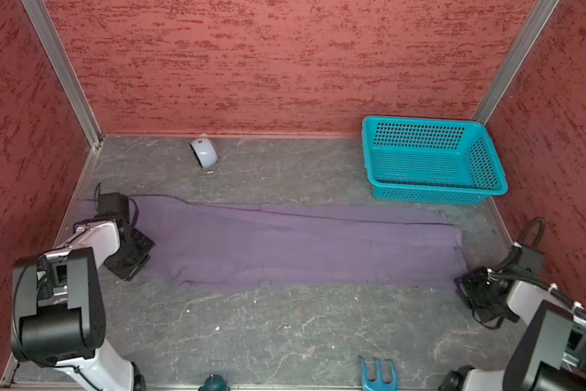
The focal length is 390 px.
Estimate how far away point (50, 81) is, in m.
1.037
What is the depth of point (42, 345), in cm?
46.0
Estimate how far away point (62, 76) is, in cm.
106.8
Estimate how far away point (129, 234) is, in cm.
76.0
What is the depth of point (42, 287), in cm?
51.6
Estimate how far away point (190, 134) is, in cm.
127.1
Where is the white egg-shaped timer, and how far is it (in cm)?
(203, 148), 108.9 cm
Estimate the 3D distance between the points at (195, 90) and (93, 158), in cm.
41.2
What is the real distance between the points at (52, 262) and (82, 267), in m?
0.056
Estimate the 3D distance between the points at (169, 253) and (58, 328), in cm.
50.2
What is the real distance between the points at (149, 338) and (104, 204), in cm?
31.3
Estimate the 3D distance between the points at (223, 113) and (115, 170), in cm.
36.4
